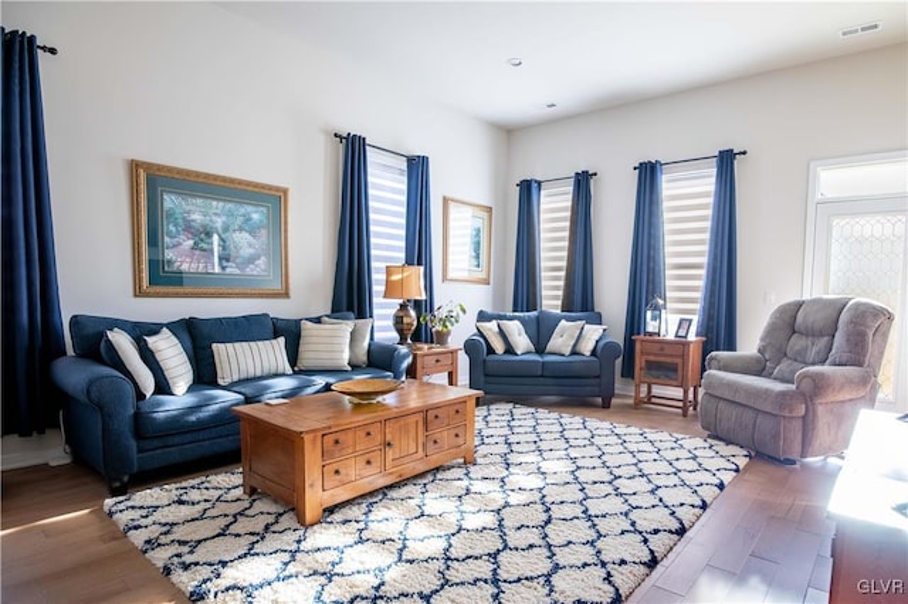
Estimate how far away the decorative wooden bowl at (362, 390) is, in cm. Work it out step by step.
Edges: (330, 386), (401, 386)
Physical span ≈ 39.1 cm
Span in pixels = 401 − 330 = 71 px
Focal length ≈ 510 px
Depth = focal length × physical span / span in pixels = 510 × 39.1 / 71 = 280.9 cm
